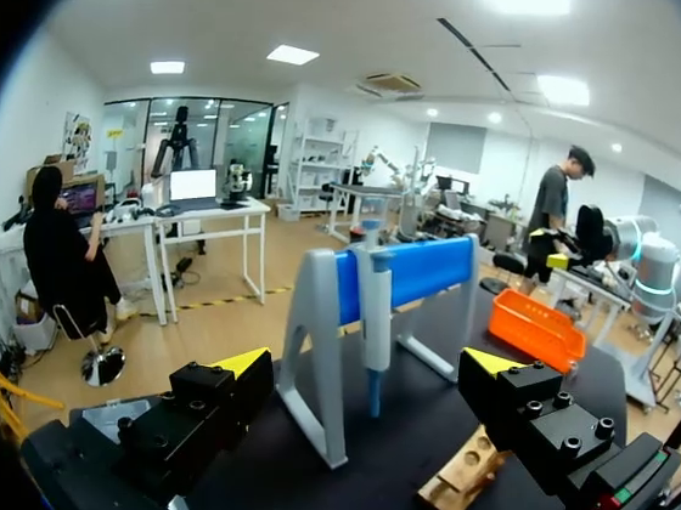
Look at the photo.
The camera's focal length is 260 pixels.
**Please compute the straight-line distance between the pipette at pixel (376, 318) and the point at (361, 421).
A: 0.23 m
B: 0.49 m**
A

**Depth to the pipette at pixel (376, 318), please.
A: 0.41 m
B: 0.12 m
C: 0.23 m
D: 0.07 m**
C

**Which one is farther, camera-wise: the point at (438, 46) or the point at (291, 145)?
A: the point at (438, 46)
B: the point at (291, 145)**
B

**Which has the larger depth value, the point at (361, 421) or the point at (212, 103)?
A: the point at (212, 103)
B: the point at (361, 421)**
A

